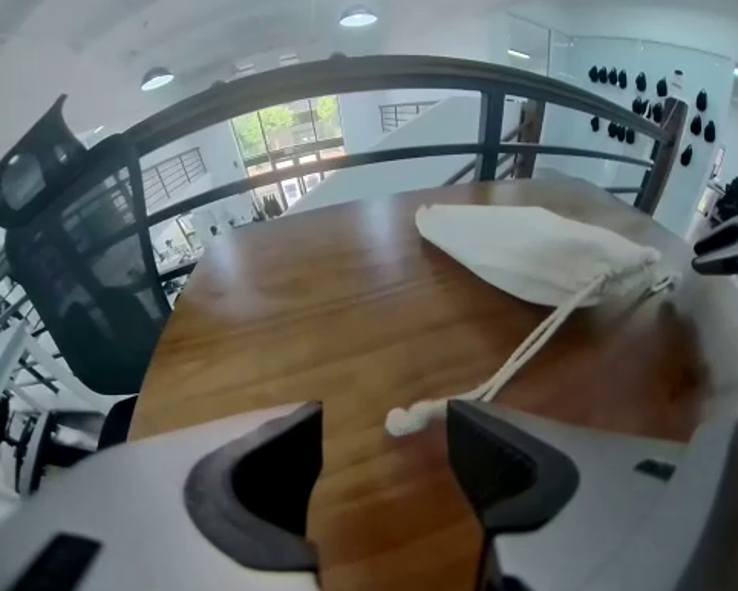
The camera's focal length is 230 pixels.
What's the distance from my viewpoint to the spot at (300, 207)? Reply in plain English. Estimated at 1.947 metres.
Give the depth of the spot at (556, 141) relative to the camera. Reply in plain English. Estimated at 2.680 metres.
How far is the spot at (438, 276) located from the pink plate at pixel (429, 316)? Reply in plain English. I don't see a pink plate.
